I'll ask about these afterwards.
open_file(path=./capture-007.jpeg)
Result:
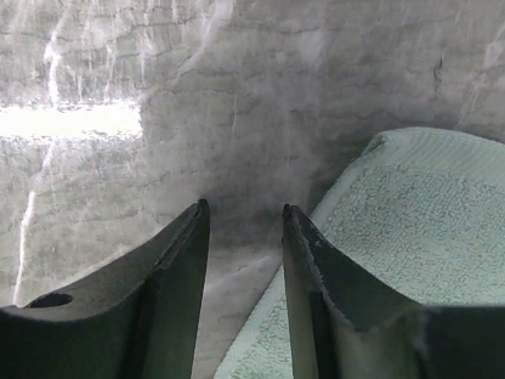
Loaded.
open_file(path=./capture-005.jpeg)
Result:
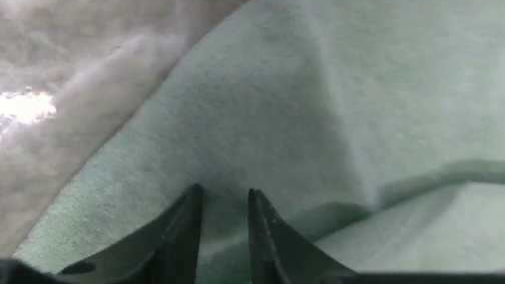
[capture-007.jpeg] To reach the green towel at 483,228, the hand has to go right.
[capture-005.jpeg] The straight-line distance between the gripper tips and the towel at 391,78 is 3 inches.
